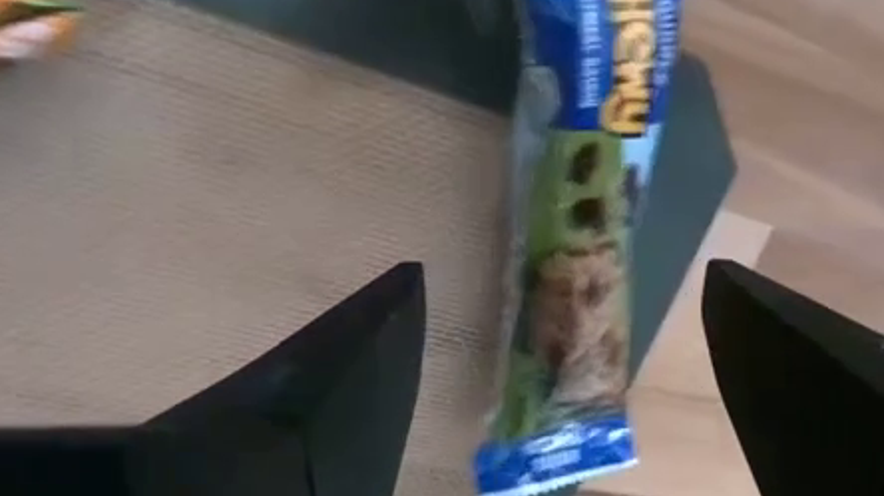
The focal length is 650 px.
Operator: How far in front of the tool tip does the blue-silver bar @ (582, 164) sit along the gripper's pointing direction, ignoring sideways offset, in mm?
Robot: 23 mm.
